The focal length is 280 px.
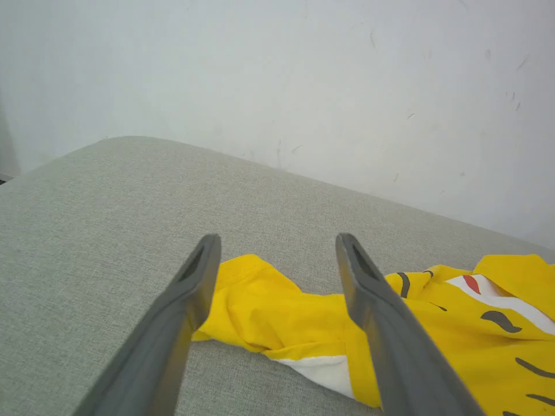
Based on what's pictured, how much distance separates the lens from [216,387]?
180mm

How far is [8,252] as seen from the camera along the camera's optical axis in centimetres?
23.7

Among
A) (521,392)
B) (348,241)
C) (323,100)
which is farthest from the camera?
(323,100)

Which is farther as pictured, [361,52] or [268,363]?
[361,52]

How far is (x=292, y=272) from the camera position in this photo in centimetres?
26.0

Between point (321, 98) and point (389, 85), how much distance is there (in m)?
0.129

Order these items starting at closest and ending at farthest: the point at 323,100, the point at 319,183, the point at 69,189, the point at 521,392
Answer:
the point at 521,392, the point at 69,189, the point at 319,183, the point at 323,100

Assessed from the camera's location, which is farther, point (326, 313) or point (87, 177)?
point (87, 177)

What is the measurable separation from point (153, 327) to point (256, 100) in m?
0.572

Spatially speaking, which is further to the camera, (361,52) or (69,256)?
(361,52)

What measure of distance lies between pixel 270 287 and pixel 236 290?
0.080 feet

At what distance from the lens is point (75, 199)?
30.8cm

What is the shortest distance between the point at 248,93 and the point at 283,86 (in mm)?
73

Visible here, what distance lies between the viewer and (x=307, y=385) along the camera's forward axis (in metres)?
0.187

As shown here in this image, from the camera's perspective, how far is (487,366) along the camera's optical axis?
16.8 cm

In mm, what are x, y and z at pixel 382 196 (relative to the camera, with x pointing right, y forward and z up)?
(236, 631, 26)

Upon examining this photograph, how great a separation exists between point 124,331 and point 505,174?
27.11 inches

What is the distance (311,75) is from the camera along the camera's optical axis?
0.534 m

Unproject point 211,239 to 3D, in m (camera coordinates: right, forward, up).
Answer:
(-0.022, 0.097, -0.011)

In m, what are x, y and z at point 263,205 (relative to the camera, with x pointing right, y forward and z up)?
(-0.017, 0.352, 0.003)

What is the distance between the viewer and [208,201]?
341mm

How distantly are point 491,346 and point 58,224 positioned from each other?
37.3cm

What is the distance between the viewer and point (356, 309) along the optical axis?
0.268 ft
